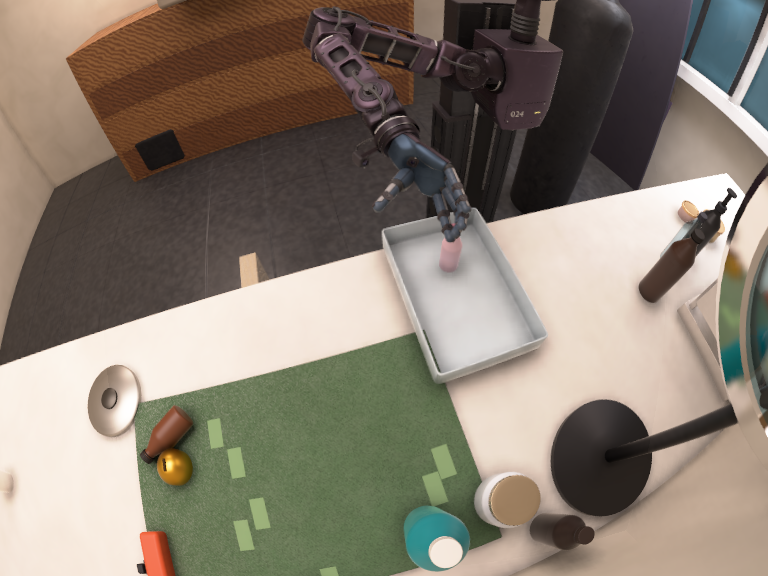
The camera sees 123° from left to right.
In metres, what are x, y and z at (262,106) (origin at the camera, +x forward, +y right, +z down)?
(2.291, -0.890, -1.330)

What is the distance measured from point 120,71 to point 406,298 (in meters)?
2.50

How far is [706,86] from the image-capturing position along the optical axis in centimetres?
116.0

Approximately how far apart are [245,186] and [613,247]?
2135 millimetres

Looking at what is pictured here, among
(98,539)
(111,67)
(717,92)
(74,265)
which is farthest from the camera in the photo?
(74,265)

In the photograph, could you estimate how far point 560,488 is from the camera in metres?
0.53

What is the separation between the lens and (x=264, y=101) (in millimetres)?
2263

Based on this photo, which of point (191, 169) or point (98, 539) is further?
point (191, 169)

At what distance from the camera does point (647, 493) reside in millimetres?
506

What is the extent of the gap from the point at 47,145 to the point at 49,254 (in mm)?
1217

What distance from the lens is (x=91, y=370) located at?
0.69 meters

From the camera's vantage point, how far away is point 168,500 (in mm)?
538

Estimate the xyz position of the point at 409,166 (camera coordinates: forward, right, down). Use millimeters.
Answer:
(459, 34, -162)

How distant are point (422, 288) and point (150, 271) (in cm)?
185.4

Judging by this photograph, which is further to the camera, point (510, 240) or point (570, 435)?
point (510, 240)

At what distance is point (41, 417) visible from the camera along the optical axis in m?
0.61

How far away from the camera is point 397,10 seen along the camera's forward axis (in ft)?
6.37

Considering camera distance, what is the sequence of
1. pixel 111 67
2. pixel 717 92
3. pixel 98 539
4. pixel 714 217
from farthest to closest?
pixel 111 67, pixel 717 92, pixel 714 217, pixel 98 539

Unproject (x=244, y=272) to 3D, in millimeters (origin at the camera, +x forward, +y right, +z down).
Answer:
(930, -382, -42)

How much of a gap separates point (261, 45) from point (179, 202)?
3.978ft

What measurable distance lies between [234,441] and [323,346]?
0.879 feet

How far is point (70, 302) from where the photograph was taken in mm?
1769

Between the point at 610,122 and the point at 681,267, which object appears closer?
the point at 681,267
